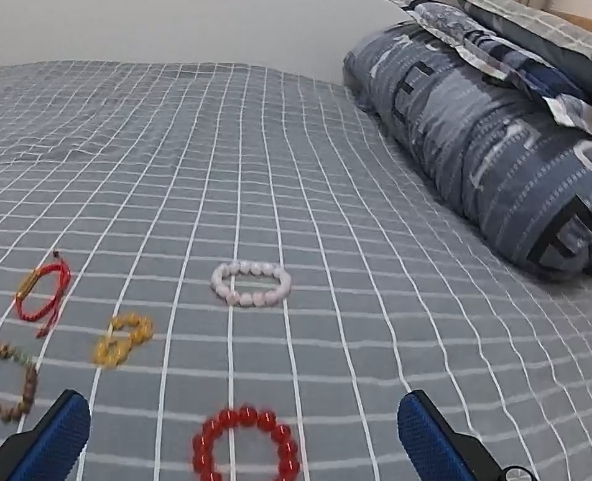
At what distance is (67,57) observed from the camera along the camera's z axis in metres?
0.962

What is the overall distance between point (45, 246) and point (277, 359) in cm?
27.6

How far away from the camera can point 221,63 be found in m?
1.064

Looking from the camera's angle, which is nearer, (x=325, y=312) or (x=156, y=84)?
(x=325, y=312)

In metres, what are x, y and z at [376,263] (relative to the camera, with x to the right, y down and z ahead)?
(0.096, 0.026, 0.447)

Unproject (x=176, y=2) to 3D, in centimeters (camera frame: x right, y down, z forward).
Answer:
(-32.5, -72.6, 94.8)

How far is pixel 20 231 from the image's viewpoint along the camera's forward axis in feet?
1.185

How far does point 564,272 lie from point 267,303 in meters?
0.467

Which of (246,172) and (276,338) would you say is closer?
(276,338)

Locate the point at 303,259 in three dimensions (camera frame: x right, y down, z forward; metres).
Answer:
(0.009, 0.020, 0.425)

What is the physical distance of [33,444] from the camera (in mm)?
65

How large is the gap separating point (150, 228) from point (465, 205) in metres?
0.529

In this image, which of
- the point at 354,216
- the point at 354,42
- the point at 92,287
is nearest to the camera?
the point at 92,287

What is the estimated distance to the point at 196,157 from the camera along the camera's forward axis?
640mm

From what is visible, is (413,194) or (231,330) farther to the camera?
(413,194)

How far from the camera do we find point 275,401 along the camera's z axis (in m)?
0.260

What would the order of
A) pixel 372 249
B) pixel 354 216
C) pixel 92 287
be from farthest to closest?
pixel 354 216 → pixel 372 249 → pixel 92 287

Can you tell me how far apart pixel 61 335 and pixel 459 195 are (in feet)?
2.112

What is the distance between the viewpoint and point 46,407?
0.664 ft

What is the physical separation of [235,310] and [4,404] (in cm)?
20.9

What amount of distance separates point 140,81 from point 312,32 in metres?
0.528

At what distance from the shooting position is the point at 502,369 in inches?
12.87

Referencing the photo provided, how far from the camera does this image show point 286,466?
0.710 ft
